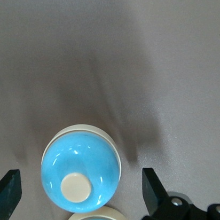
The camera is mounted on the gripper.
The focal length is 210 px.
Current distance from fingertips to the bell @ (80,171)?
roughly 32 mm
